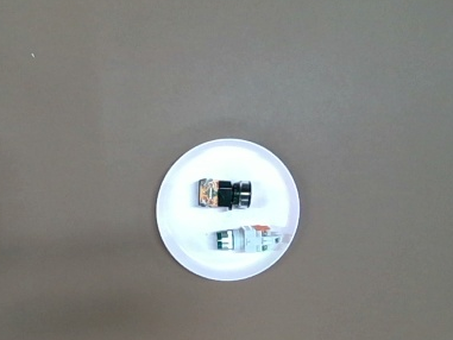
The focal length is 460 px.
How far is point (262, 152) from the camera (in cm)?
59.5
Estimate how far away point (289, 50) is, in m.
0.580
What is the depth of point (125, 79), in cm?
59.2
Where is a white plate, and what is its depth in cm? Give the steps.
Location: (188, 225)
Edges: (156, 209), (299, 209)
Size in pixels = 299 - 156 = 143 px
Physical size ≈ 18.7 cm
Distance from the camera = focal length * physical size / size in pixels = 460 * 18.7 / 143 = 60.2 cm
